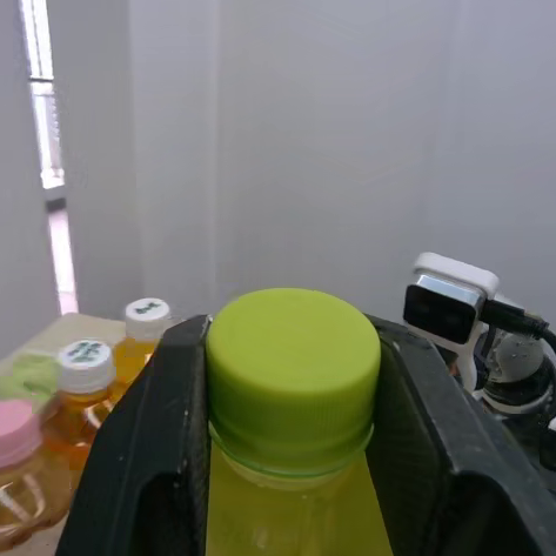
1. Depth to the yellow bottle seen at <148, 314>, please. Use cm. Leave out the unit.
29.5
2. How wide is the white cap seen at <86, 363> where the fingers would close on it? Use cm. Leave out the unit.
2.6
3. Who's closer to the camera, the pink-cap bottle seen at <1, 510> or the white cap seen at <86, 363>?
pink-cap bottle
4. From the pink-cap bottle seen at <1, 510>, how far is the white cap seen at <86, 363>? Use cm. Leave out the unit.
7.7
